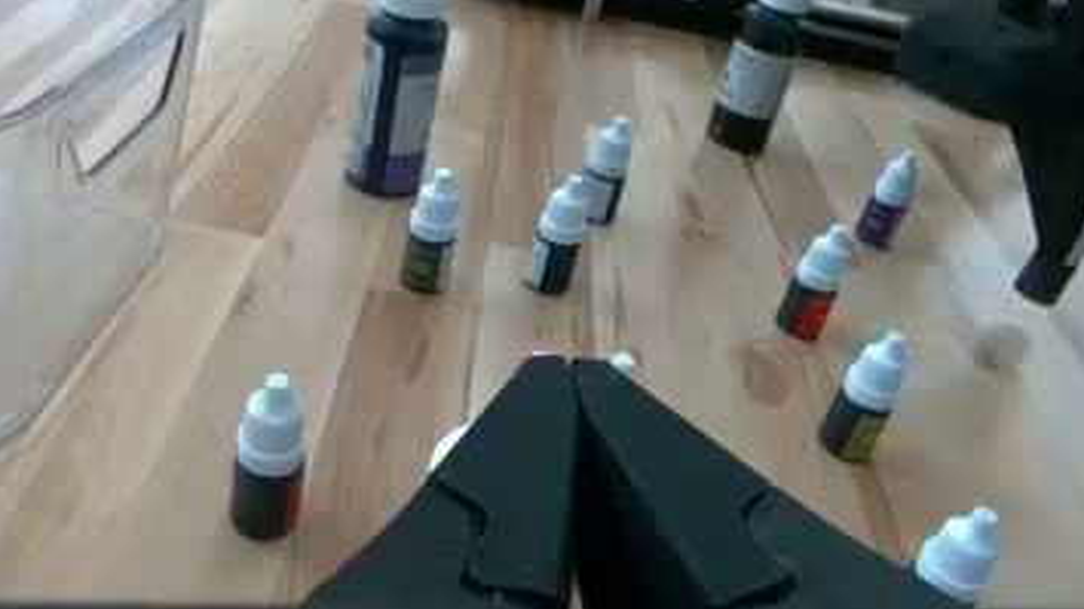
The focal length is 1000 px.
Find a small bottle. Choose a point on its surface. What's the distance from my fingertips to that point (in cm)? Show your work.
Where the fingertips would meet: at (584, 412), depth ≈ 11.0 cm
Small bottle: at (861, 408), depth ≈ 33.1 cm
Ahead = object depth − fingertip depth = 33.1 − 11.0 = 22.1 cm
Right of the fingertips ≈ 11.4 cm
Down from the fingertips ≈ 3.8 cm
Total distance = √(ahead² + right² + down²) = √(22.1² + 11.4² + 3.8²) = 25.2 cm
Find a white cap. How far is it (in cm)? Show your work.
Location: (277, 423)
Edges: (271, 374), (271, 475)
Span in pixels = 475 − 374 = 101 px
Actual span ≈ 2.6 cm
Distance = focal length × actual span ÷ span in pixels = 1000 × 2.6 ÷ 101 = 25.7 cm
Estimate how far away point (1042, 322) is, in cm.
45.1
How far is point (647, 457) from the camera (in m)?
0.079
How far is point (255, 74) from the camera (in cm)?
51.6
